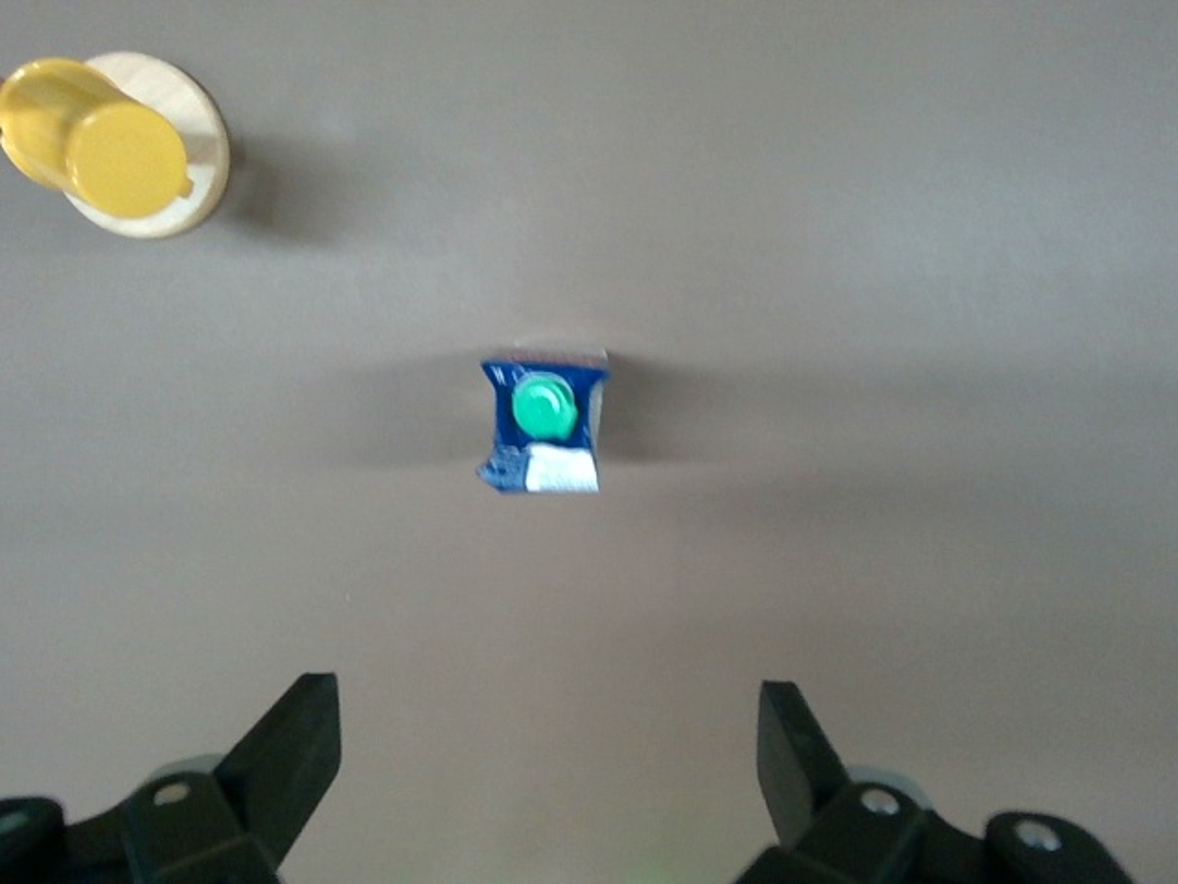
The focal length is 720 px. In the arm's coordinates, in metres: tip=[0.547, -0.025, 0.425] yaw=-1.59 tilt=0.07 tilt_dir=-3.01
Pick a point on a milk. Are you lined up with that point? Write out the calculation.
Milk: pixel (543, 424)
Spot straight below the gripper: (577, 446)
Gap right in the image ≈ -0.013 m
Gap up in the image ≈ 0.043 m
Image right, in the arm's axes = (cos(yaw), sin(yaw)) = (cos(-1.59), sin(-1.59)) = (-0.019, -1.000)
Image up, in the arm's axes = (-sin(yaw), cos(yaw)) = (1.000, -0.019)
Move = gap right · image right + gap up · image up = -0.013 · (-0.019, -1.000) + 0.043 · (1.000, -0.019) = (0.043, 0.012) m
Target = tip + move = (0.547, -0.025) + (0.043, 0.012) = (0.590, -0.013) m
Distance to move = √(0.043² + 0.012²) = 0.045 m
Lined up (within 0.02 m)? 0.045 ≥ 0.02, so no
